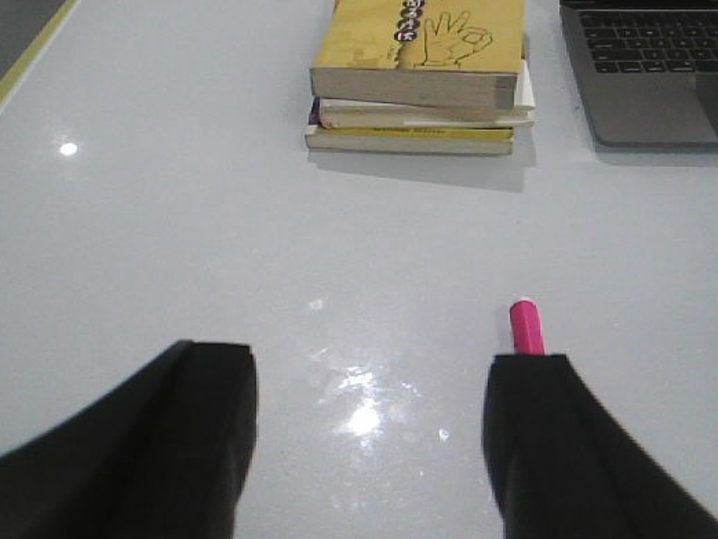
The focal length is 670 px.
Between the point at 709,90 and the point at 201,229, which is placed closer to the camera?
the point at 201,229

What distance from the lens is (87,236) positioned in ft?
1.514

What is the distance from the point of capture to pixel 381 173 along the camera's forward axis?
19.34 inches

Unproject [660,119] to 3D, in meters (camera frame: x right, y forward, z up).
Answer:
(0.228, 0.502, 0.113)

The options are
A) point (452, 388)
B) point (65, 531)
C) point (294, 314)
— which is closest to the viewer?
point (65, 531)

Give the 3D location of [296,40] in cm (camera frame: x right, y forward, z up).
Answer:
(-5.8, 62.2, 21.2)

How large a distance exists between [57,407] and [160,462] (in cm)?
31.9

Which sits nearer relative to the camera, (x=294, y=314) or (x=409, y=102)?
(x=294, y=314)

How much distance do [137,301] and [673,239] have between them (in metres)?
0.341

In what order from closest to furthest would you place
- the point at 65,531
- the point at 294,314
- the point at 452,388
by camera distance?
the point at 65,531 < the point at 452,388 < the point at 294,314

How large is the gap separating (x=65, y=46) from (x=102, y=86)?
0.280 ft

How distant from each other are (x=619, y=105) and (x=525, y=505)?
492 mm

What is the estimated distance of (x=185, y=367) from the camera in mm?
109

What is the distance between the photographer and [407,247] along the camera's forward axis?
44.0cm

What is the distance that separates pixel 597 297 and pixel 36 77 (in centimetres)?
50.1

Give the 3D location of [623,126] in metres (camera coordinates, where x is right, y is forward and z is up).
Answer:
(0.198, 0.500, 0.107)

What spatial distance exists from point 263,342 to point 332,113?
7.41 inches

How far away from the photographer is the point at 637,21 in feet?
1.965

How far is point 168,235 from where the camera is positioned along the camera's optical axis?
45.8 centimetres

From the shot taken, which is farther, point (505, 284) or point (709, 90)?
point (709, 90)

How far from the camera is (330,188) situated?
48.2 centimetres

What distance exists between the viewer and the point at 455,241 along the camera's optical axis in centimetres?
44.2

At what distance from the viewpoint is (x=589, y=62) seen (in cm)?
55.9
